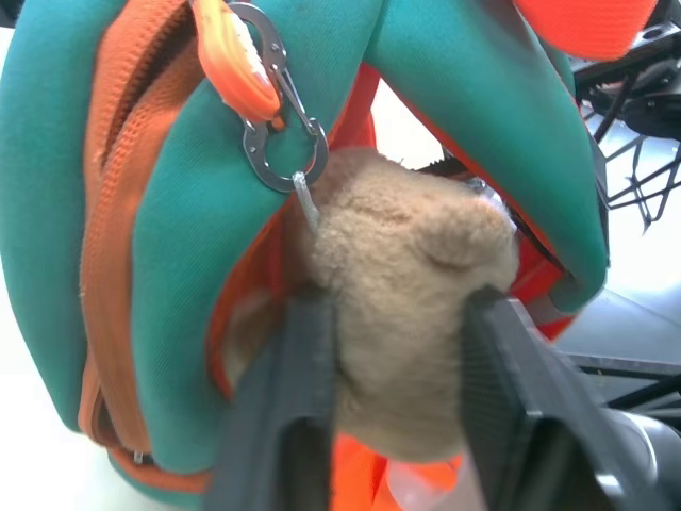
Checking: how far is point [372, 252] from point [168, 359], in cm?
4.5 cm.
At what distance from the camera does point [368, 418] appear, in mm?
89 mm.
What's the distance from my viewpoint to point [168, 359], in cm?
8.1 cm.
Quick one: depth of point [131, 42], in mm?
73 mm.
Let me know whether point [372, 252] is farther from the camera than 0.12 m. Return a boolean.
False
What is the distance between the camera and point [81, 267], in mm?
80 mm.
